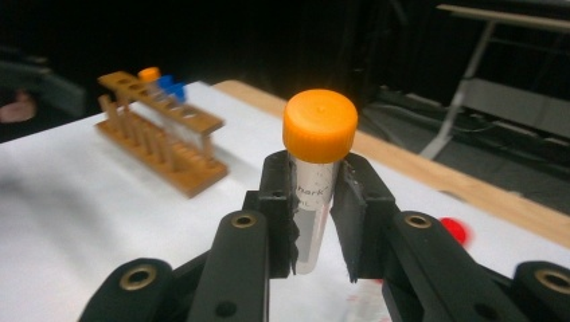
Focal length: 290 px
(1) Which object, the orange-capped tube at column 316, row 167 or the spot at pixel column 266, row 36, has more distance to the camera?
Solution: The spot at pixel column 266, row 36, I'd say.
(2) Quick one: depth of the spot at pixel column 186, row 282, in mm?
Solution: Roughly 63mm from the viewpoint.
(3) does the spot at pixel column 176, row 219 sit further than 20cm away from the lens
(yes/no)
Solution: Yes
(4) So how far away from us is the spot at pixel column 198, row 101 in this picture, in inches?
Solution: The spot at pixel column 198, row 101 sits about 22.8in away.
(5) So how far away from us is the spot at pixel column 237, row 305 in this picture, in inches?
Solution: Looks like 1.8in.
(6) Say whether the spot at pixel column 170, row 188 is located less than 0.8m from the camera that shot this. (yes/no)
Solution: Yes
